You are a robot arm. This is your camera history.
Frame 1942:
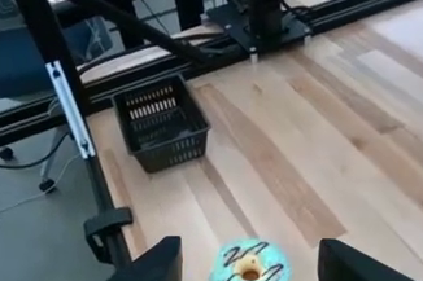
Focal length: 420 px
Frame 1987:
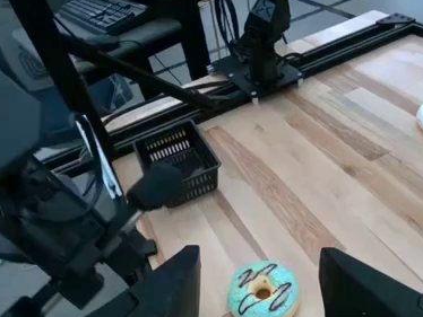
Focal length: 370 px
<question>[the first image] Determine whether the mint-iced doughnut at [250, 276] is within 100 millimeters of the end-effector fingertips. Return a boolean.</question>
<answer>False</answer>
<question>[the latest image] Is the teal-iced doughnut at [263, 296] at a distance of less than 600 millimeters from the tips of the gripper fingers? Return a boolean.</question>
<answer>True</answer>
